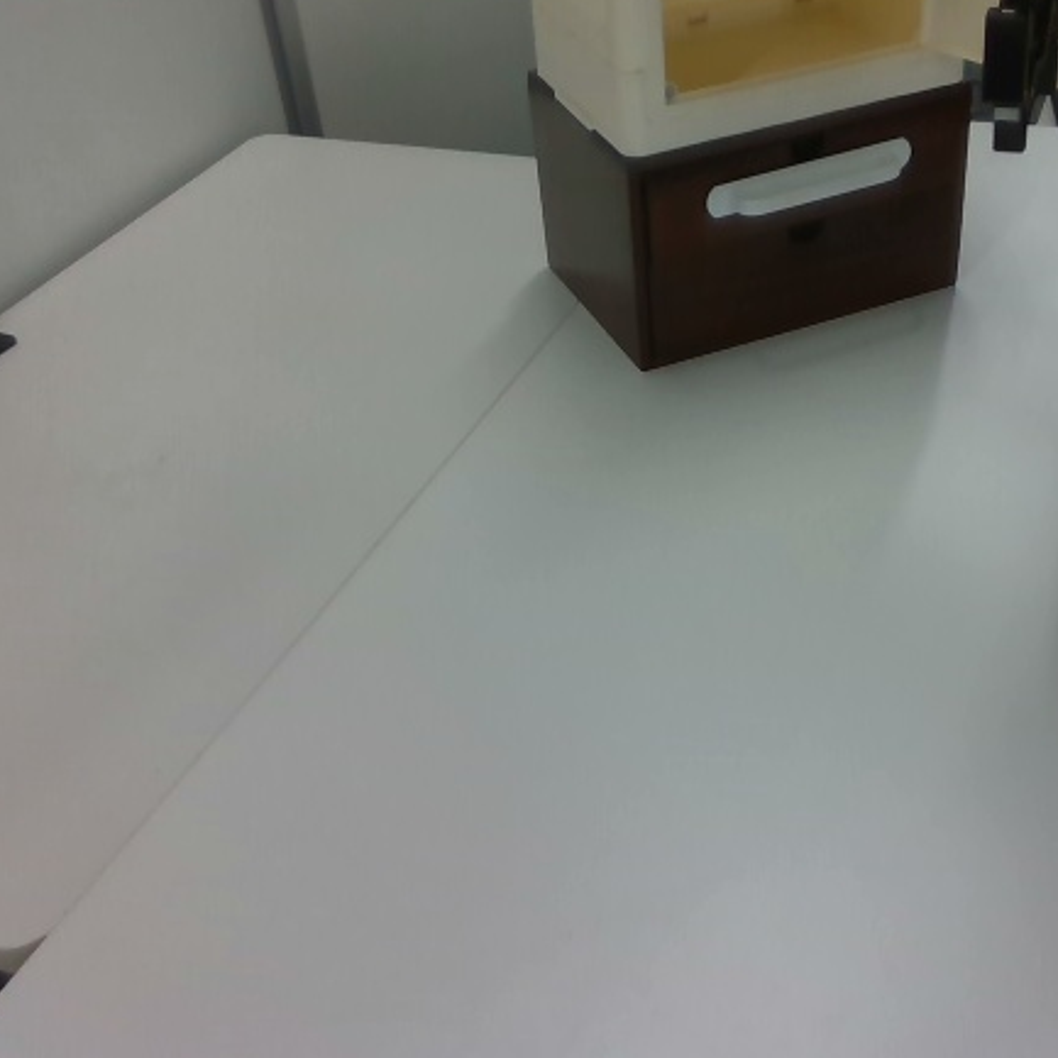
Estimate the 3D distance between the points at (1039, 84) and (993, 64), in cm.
13.3
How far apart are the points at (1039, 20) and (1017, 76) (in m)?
0.053
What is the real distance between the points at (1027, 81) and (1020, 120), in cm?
2.9
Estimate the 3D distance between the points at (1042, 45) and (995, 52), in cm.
4.3
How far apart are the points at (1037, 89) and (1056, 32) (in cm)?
4.7
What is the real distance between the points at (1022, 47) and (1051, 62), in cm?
12.9
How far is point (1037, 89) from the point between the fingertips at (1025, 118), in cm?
4.3
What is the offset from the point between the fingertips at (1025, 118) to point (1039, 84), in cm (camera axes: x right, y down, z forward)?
1.7, -3.1, 2.5
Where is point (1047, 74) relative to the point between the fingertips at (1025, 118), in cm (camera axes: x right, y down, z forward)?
2.0, -3.6, 1.8
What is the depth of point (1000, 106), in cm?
99.2
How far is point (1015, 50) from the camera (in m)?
0.950
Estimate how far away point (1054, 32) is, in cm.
104.5
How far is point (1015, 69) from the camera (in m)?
0.956
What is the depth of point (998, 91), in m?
0.971
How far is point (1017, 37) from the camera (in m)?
0.945
